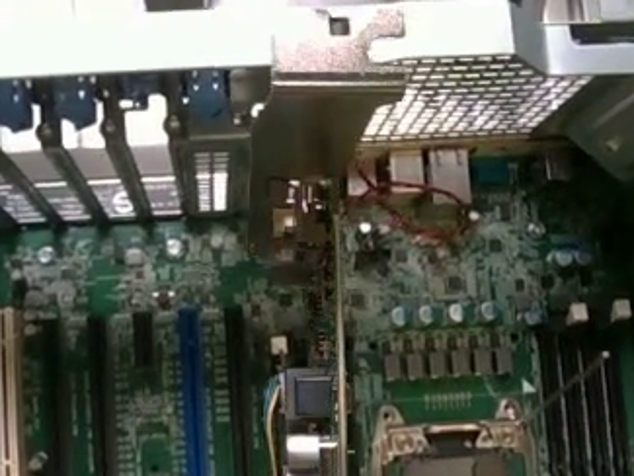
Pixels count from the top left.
Tell me how far into the scene the spot at pixel 98,47 sits, measured from the camera. In centimeters, please. Leave out the unit.
Answer:
20.9
What's the camera's distance to the spot at pixel 594,118 (centimeters)? Leave out the unit.
Answer:
31.2
What is the distance between the camera and the spot at pixel 53,205 (centimeters)? Leave out the unit.
Answer:
31.8
